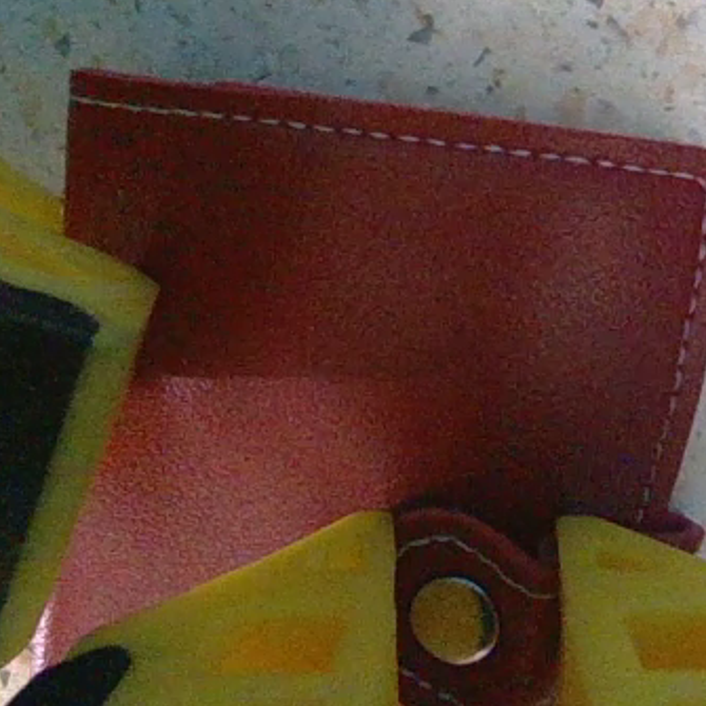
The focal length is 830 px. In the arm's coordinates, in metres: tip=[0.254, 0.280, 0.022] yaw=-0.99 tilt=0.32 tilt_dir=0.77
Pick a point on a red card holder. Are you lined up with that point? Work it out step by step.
Red card holder: pixel (426, 308)
Where the gripper would land: (481, 561)
Gap right in the picture ≈ -0.006 m
Gap up in the picture ≈ 0.029 m
Picture right, in the arm's axes = (cos(yaw), sin(yaw)) = (cos(-0.99), sin(-0.99)) = (0.549, -0.836)
Picture up, in the arm's axes = (-sin(yaw), cos(yaw)) = (0.836, 0.549)
Move = gap right × picture right + gap up × picture up = -0.006 × (0.549, -0.836) + 0.029 × (0.836, 0.549) = (0.021, 0.021) m
Target = tip + move = (0.254, 0.280) + (0.021, 0.021) = (0.275, 0.301) m
Length of the move = √(0.021² + 0.021²) = 0.030 m
Lined up (within 0.02 m)? 0.030 ≥ 0.02, so no
